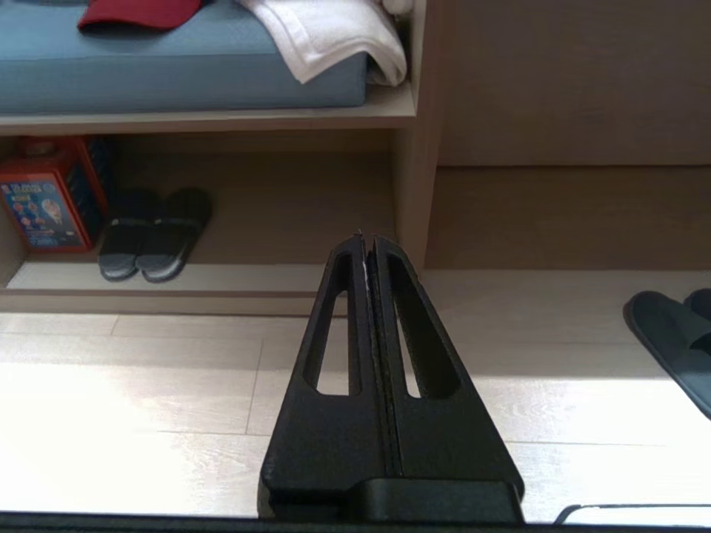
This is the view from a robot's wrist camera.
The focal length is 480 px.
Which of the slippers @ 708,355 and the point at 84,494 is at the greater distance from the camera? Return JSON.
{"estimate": "slippers @ 708,355"}

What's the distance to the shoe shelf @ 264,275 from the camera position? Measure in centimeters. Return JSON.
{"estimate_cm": 93.9}

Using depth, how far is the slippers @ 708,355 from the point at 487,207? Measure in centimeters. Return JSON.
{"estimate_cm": 53.3}

